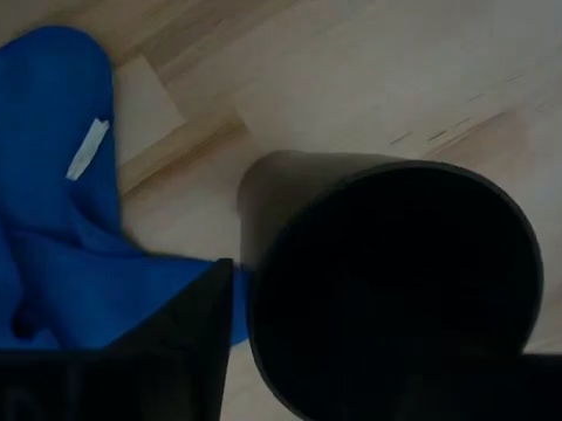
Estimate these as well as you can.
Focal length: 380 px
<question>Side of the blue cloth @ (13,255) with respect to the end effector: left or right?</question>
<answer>Left</answer>
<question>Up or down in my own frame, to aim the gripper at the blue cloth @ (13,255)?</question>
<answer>Down</answer>
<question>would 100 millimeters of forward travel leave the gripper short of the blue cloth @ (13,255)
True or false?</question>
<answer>False</answer>
